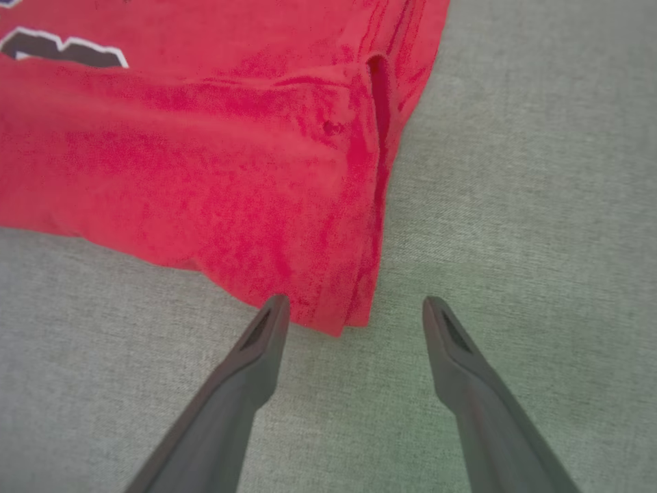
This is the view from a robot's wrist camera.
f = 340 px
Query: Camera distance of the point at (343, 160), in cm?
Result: 14.3 cm
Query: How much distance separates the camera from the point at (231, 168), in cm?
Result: 15.0 cm
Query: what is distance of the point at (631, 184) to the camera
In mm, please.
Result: 143 mm
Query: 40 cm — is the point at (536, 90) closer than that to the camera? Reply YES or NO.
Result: YES
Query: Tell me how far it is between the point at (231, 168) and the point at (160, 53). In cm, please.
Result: 7.1 cm
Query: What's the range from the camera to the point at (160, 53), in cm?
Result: 16.9 cm
